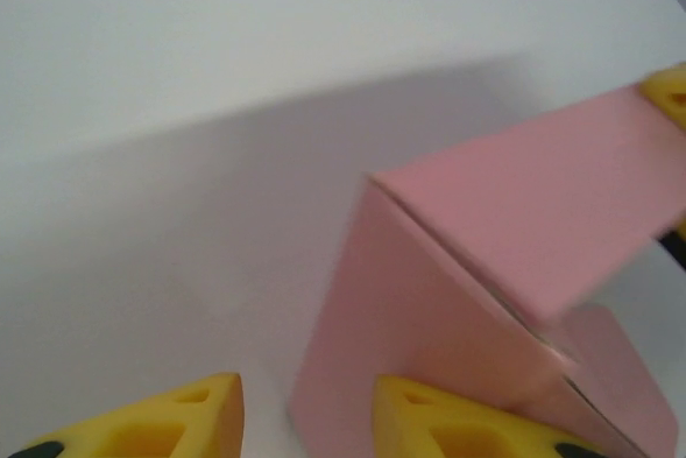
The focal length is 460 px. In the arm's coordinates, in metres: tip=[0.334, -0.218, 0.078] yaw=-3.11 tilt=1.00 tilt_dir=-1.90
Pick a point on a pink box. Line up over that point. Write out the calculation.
Pink box: pixel (407, 298)
Going straight down, the gripper lands at: (224, 414)
Gap right in the picture: about 0.007 m
Gap up in the picture: about 0.016 m
Picture right, in the arm's axes = (cos(yaw), sin(yaw)) = (cos(-3.11), sin(-3.11)) = (-1.000, -0.032)
Picture up, in the arm's axes = (-sin(yaw), cos(yaw)) = (0.032, -1.000)
Move = gap right * picture right + gap up * picture up = 0.007 * (-1.000, -0.032) + 0.016 * (0.032, -1.000) = (-0.006, -0.016) m
Target = tip + move = (0.334, -0.218) + (-0.006, -0.016) = (0.328, -0.234) m
Length of the move = sqrt((-0.006)^2 + (-0.016)^2) = 0.017 m
Lined up to begin with (within 0.02 m)? 0.017 < 0.02, so yes
